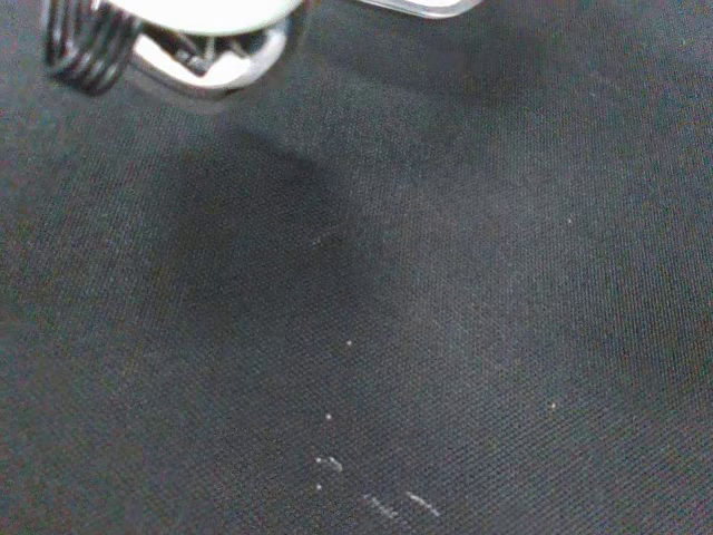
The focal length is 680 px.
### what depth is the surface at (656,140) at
15 cm from the camera.

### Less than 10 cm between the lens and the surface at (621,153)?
no

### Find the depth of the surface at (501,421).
That's 11 cm.

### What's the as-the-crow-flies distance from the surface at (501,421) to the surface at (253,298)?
They're about 5 cm apart.

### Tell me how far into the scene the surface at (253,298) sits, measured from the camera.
About 12 cm from the camera.

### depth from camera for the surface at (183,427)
10 cm from the camera.

